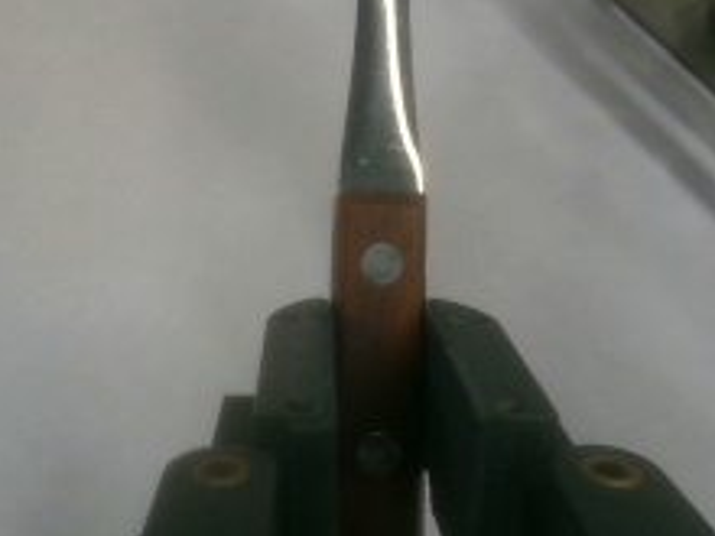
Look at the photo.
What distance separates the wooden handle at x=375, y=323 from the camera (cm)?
8.6cm

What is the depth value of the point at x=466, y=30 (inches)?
7.6in

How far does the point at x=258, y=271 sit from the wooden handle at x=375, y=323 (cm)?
9.3cm

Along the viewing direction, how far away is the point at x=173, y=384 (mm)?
167mm

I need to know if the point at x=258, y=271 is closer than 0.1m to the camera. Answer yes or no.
No

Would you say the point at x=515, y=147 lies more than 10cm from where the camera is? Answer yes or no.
Yes

